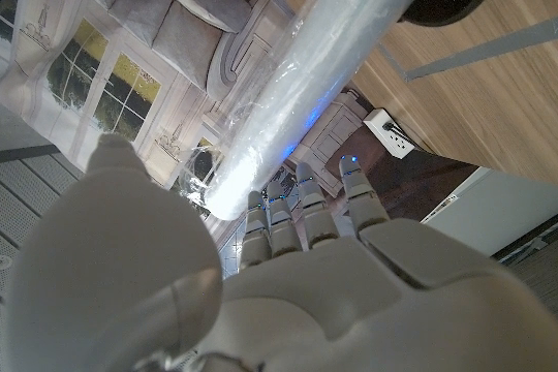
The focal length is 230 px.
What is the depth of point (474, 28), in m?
0.24
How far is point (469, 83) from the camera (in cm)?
30.6
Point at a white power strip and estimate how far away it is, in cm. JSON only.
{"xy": [376, 119], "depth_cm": 64.6}
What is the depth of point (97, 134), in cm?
80.6
